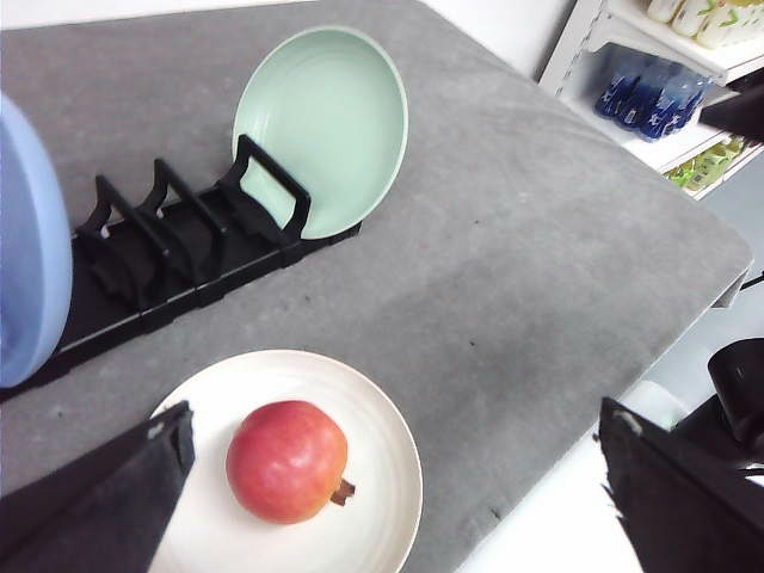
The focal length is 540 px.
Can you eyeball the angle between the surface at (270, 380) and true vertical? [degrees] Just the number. 60
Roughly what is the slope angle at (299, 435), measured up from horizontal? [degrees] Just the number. 9
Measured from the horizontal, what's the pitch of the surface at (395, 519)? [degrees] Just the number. 32
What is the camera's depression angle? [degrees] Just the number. 47
